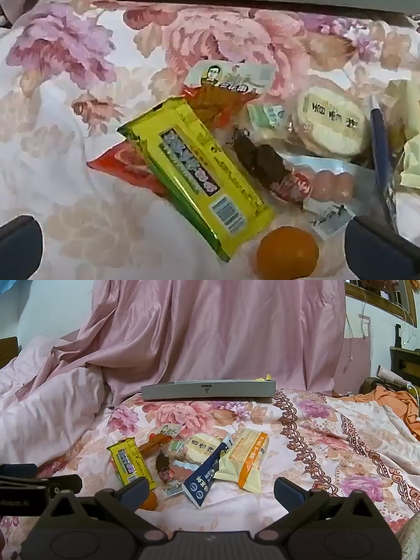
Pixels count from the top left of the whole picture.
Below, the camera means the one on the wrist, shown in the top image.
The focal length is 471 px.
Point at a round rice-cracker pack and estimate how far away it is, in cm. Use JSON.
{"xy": [332, 122], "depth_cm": 37.1}
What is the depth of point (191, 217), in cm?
28.7
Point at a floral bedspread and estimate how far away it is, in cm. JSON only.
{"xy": [76, 201], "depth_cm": 30.0}
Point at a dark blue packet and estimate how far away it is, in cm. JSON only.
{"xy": [379, 151], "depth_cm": 32.9}
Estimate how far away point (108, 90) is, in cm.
43.2
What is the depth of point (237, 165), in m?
0.345
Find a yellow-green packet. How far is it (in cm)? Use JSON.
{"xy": [198, 176], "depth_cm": 29.9}
